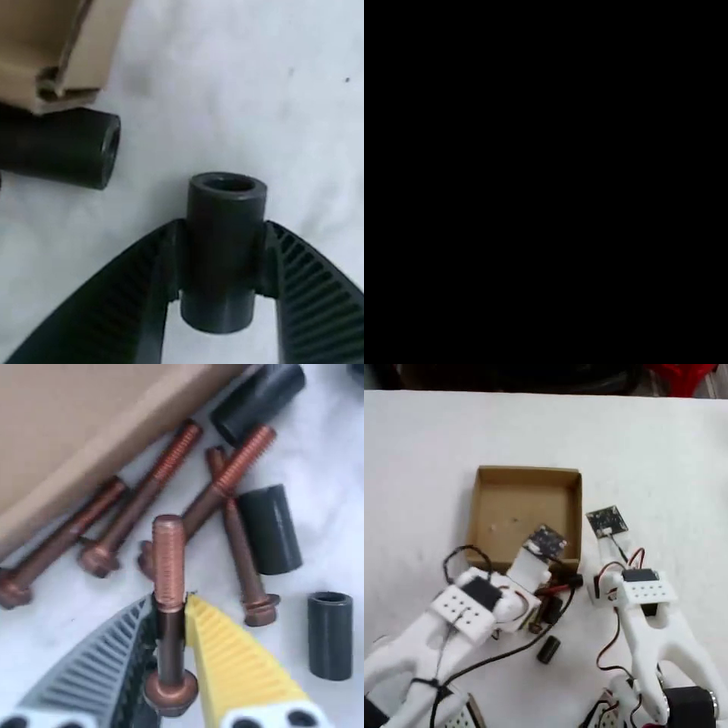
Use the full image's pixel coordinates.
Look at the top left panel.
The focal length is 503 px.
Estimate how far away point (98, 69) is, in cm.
11.4
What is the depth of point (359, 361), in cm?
8.3
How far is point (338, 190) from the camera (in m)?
0.131
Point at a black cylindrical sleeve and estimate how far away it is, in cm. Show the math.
Position in the image: (225, 204)
Opposite edges: (216, 333), (230, 173)
Size in the image = √((230 - 216)² + (333 - 173)²) = 161 px
Real size ≈ 3.8 cm
Depth = focal length · real size / size in the image = 503 · 3.8 / 161 = 11.9 cm
